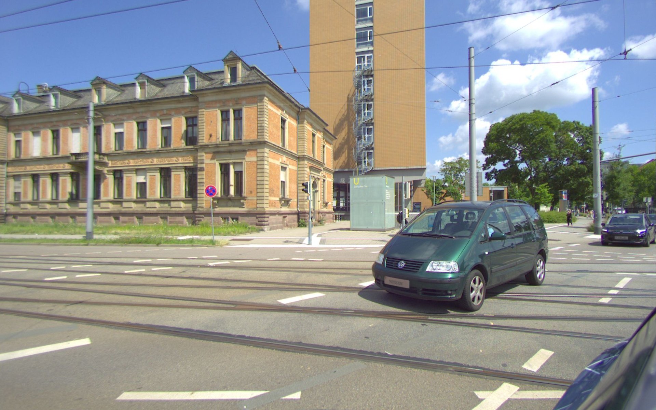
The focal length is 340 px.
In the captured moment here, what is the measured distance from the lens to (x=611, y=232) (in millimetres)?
17056

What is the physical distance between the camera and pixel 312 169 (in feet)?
111

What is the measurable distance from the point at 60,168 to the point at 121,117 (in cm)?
841

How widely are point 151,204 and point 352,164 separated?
99.6ft

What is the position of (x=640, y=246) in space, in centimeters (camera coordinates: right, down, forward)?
(1495, 206, 1602)

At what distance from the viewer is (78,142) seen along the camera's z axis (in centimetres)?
3242

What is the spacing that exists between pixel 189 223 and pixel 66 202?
44.9ft

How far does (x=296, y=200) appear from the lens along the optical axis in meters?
31.9

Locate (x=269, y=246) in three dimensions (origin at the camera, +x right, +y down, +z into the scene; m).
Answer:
(-2.63, 2.11, 16.53)

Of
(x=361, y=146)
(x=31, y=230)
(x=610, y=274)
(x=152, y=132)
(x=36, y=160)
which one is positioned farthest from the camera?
(x=361, y=146)

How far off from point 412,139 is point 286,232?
1246 inches

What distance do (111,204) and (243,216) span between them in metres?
14.1

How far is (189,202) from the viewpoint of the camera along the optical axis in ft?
93.4

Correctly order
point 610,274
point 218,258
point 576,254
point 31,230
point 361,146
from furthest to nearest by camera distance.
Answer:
point 361,146, point 31,230, point 576,254, point 218,258, point 610,274

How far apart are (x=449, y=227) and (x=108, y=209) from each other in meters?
32.2

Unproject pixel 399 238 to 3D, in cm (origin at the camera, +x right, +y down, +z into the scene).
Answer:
(141, 67, 633)

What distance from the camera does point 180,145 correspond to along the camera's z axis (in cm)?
2881

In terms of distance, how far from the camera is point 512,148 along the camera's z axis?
66.3m

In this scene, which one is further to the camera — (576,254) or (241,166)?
(241,166)

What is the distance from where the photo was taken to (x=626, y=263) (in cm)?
977

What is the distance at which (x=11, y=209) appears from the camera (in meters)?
34.5

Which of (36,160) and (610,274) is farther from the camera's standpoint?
(36,160)

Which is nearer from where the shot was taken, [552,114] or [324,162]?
[324,162]
